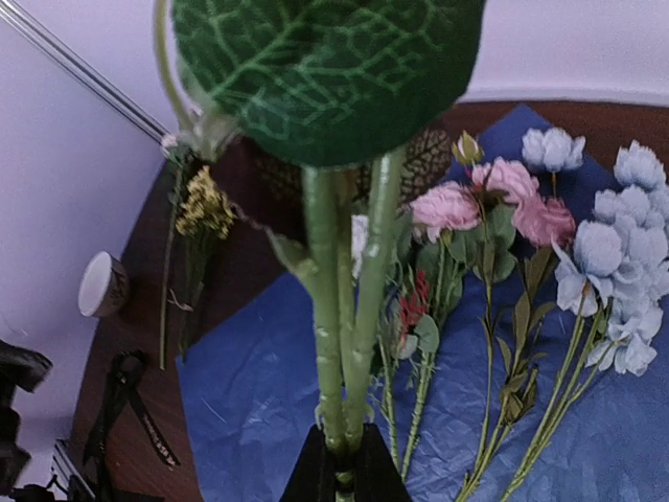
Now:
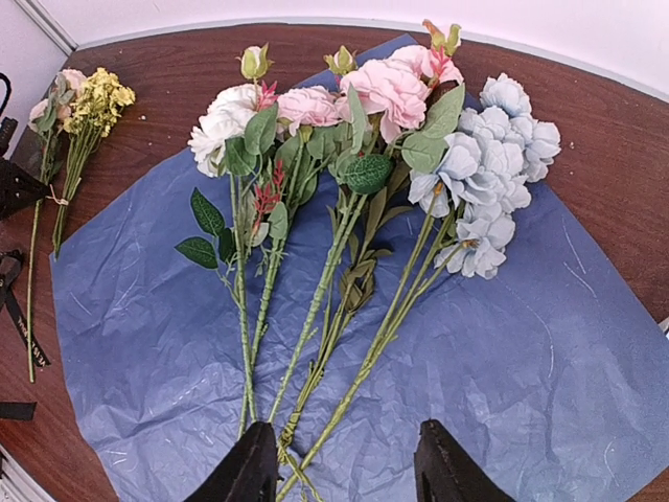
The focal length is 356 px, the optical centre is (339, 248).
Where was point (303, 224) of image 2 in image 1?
[453, 333]
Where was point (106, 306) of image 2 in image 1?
[243, 416]
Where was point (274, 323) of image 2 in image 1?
[429, 437]
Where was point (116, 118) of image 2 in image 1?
[233, 220]
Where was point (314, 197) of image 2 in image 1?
[461, 302]
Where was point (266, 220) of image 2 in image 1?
[412, 331]
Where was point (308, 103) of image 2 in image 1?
[445, 205]
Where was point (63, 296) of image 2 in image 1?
[193, 401]
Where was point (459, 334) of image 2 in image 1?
[613, 431]
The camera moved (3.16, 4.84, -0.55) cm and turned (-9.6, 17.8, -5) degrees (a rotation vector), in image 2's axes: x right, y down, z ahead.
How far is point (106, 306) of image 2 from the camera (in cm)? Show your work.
Same point in image 1: (243, 416)
Lens distortion: too large to triangulate
Estimated depth ≈ 32.7 cm
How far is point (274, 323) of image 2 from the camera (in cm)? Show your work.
Same point in image 1: (429, 437)
Lens distortion: too large to triangulate
Estimated depth ≈ 30.0 cm
